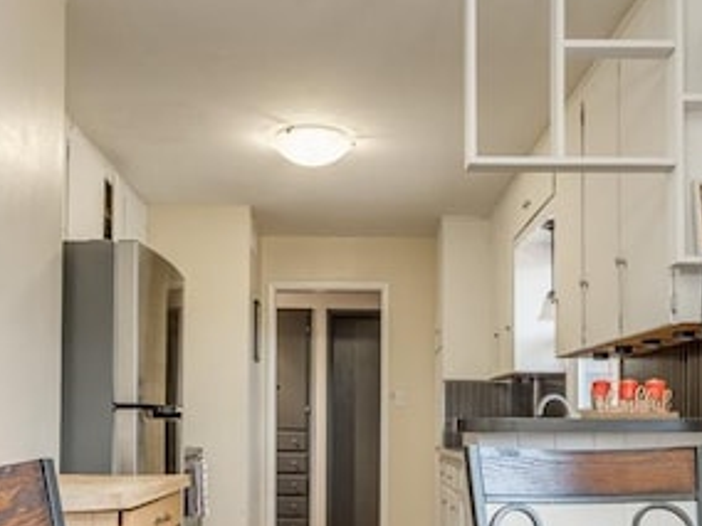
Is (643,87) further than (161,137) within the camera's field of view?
No

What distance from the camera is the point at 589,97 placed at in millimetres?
3630

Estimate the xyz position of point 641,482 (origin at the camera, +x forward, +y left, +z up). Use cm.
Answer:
(150, -50, -37)

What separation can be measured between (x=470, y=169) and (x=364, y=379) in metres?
5.39

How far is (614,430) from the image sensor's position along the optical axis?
7.42ft

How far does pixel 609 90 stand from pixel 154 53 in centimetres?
169

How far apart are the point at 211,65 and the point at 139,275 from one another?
89 centimetres

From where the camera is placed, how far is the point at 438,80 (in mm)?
3765

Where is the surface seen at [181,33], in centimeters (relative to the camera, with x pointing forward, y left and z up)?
(343, 58, 80)

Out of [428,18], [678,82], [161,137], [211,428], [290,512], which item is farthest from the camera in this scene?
[290,512]

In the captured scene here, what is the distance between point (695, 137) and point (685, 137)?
0.03 metres

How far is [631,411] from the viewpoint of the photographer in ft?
9.69

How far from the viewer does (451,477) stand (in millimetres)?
5062

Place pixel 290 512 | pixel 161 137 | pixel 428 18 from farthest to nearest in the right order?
pixel 290 512 → pixel 161 137 → pixel 428 18

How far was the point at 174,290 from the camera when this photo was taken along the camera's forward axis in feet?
13.3

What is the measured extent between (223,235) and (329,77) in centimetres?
244

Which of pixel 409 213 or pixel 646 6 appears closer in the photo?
pixel 646 6

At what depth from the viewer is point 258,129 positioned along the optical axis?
448 centimetres

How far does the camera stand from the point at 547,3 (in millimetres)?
3049

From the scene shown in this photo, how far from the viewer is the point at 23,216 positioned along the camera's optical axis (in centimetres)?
277

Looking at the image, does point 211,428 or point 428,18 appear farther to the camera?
point 211,428

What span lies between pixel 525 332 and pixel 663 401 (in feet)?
7.20

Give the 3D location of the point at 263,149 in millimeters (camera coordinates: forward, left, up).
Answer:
(4788, 426, 561)
